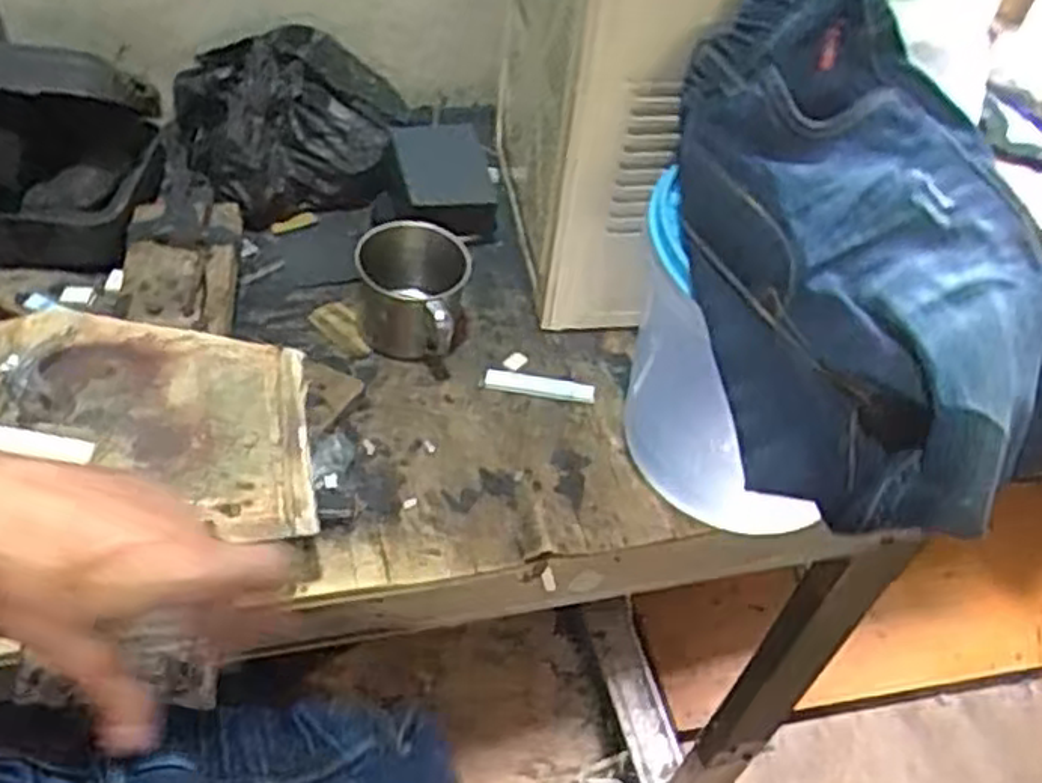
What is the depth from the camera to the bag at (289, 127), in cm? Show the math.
Opposite edges: (174, 109), (408, 109)
Physical size parallel to the image plane ≈ 20.2 cm
Apparent size = 408 - 174 = 234 px
Focal length ≈ 950 px
Distance from the camera = focal length · physical size / apparent size = 950 · 20.2 / 234 = 82.0 cm
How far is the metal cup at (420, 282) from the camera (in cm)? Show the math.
Opposite edges: (413, 220), (413, 361)
Physical size parallel to the image plane ≈ 10.6 cm
Apparent size = 361 - 220 = 141 px
Distance from the camera = focal length · physical size / apparent size = 950 · 10.6 / 141 = 71.4 cm
